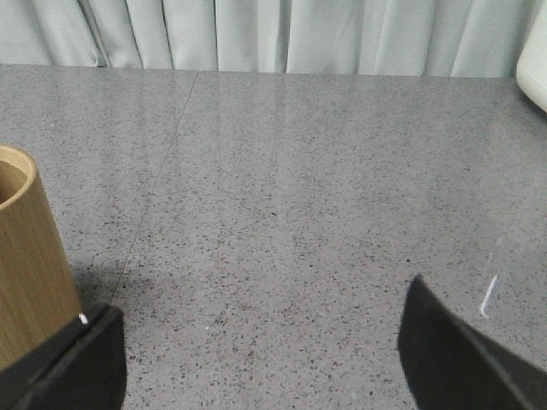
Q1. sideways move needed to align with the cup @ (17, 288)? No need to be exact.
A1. Left: 133 millimeters

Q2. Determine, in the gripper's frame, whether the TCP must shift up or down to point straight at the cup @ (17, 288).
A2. Down

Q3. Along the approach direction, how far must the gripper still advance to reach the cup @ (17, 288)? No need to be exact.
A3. Roughly 122 millimeters

